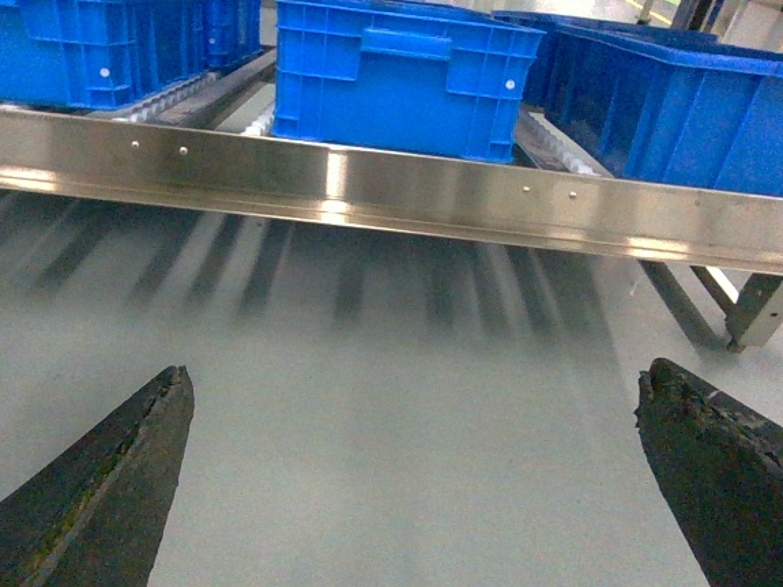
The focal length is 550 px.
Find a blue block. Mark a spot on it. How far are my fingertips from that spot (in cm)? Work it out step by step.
Where the fingertips would meet: at (408, 395), depth ≈ 10.1 cm
Blue block: at (358, 56), depth ≈ 64.0 cm
Ahead = object depth - fingertip depth = 64.0 - 10.1 = 53.9 cm
Right of the fingertips ≈ -1.1 cm
Down from the fingertips ≈ -27.6 cm
Straight-line distance = √(ahead² + right² + down²) = √(53.9² + (-1.1)² + (-27.6)²) = 60.6 cm
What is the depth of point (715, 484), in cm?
7.8
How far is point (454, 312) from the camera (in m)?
0.993
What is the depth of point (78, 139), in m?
0.639
